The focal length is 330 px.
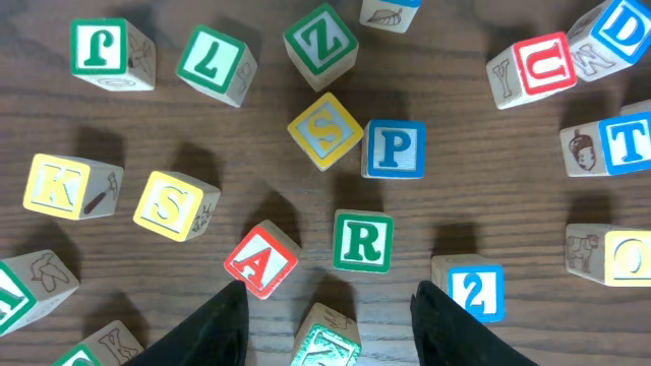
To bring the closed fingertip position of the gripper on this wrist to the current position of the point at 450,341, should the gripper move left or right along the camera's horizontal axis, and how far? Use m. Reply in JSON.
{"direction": "right", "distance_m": 0.028}

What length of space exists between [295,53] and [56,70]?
0.503 feet

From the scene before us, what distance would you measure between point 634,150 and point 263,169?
20.6cm

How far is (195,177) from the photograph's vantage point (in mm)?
202

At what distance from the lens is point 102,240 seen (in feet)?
0.66

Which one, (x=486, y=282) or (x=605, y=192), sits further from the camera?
(x=605, y=192)

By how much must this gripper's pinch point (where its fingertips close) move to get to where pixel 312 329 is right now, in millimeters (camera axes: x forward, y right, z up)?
(78, -7, -43)

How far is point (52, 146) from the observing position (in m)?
0.20

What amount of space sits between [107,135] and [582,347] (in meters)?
0.32

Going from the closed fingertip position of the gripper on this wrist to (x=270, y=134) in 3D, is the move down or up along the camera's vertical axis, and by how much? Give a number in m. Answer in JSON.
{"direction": "up", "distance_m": 0.064}

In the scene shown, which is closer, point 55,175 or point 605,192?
point 55,175

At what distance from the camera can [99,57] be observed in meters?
0.17

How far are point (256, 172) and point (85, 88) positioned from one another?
0.12 m

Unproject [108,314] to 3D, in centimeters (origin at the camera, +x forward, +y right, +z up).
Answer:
(20.2, -13.5, -8.1)

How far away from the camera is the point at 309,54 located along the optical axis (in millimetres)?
174

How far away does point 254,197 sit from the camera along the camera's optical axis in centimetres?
20.3

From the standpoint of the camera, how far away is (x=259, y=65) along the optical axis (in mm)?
204

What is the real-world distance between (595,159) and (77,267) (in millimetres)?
310

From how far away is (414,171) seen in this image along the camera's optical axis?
17.4 centimetres

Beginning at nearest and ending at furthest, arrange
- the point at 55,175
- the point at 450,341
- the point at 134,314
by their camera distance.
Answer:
the point at 450,341 → the point at 55,175 → the point at 134,314

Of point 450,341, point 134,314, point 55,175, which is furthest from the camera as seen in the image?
point 134,314

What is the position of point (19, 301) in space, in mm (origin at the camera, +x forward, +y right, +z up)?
(171, -161, -62)

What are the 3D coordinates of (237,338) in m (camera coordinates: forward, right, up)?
(0.090, -0.025, -0.042)

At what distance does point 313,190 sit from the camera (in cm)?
20.4

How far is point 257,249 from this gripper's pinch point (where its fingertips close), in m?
0.09

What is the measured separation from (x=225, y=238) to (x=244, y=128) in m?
0.07
